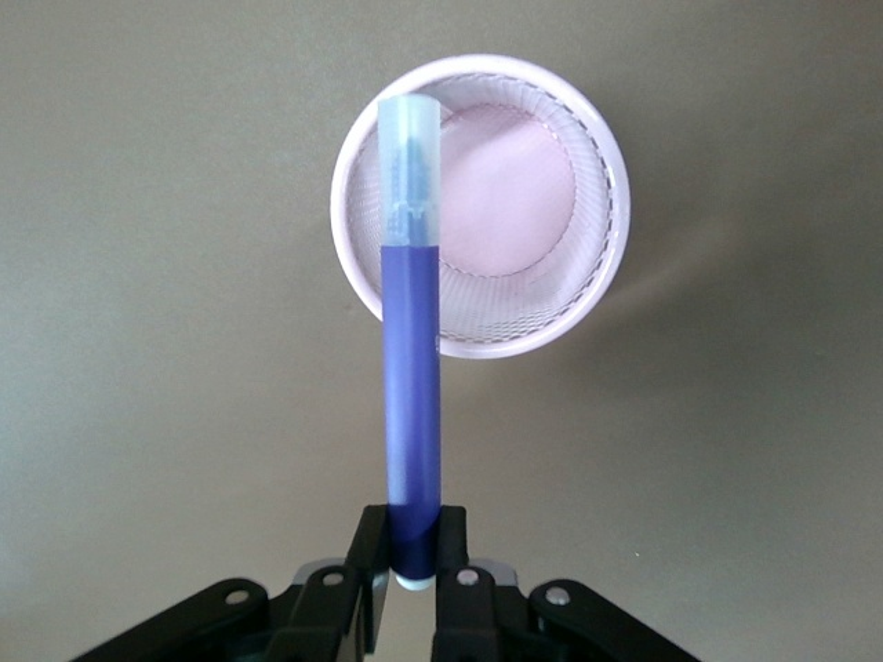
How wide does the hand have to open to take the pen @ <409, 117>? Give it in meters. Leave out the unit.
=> 0.014
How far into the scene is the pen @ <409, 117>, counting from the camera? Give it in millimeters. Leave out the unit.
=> 125
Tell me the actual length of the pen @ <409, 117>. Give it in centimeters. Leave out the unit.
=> 12.6
